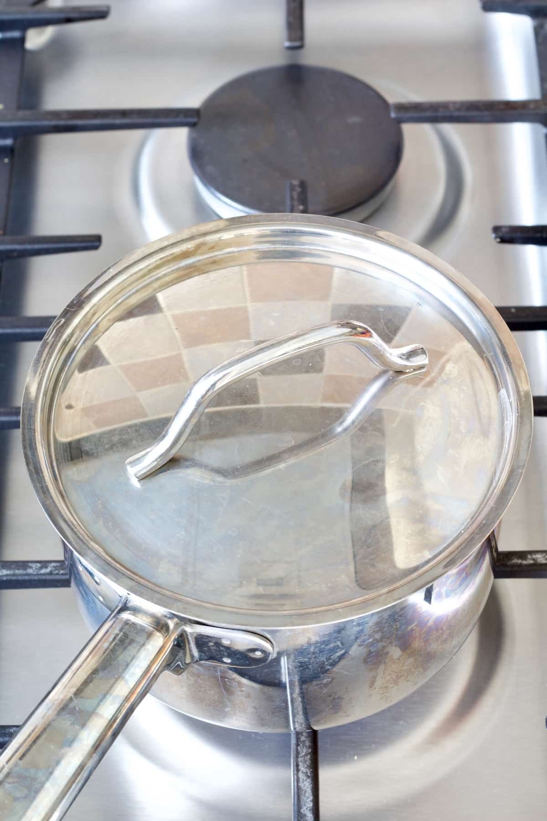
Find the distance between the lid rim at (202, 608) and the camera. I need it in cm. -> That's 44.6 centimetres.
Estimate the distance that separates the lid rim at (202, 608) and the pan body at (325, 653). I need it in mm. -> Around 47 millimetres, point to point.
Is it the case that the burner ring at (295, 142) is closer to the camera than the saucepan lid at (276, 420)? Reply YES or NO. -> NO
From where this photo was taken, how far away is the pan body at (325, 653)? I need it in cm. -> Depth: 45.8 centimetres.
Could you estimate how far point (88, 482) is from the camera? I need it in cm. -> Roughly 48.0 centimetres from the viewpoint.
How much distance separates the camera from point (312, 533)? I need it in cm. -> The camera is 46.6 centimetres from point (312, 533).
